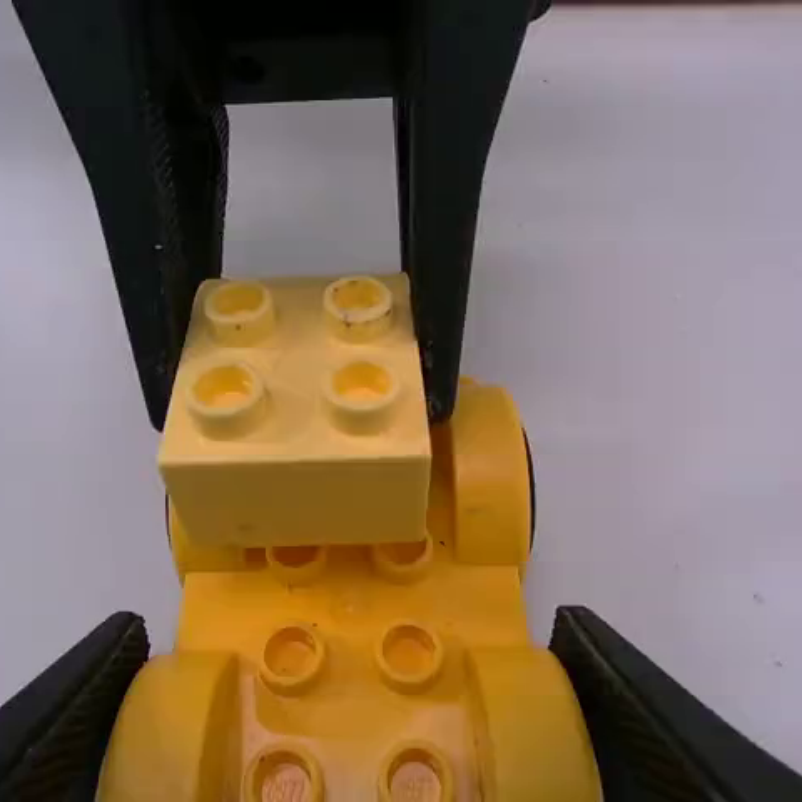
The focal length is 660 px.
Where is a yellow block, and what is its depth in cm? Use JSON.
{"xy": [294, 443], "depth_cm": 7.8}
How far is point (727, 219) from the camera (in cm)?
18.4
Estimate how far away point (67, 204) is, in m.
0.206
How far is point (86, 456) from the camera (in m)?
0.140
